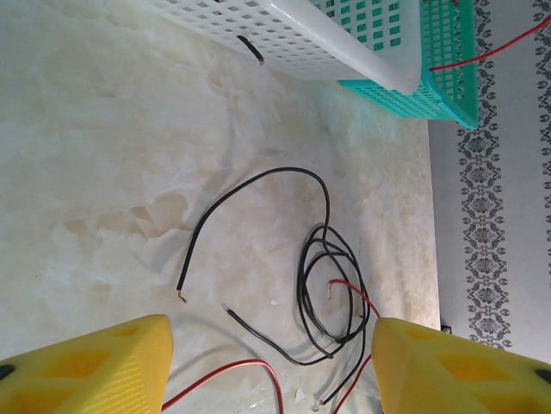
To narrow the gripper's gap from the teal perforated plastic basket at pixel (446,95), is a move to the left or to the right needed? Answer in JSON.
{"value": "right"}

Would a person carrying the white basket at pixel (311,39) over to the teal perforated plastic basket at pixel (446,95) have to move it toward the right or the left side of the photo? Answer in JSON.
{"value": "right"}

In which vertical direction within the image would the gripper move toward the white basket at pixel (311,39)? Answer in JSON.
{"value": "up"}

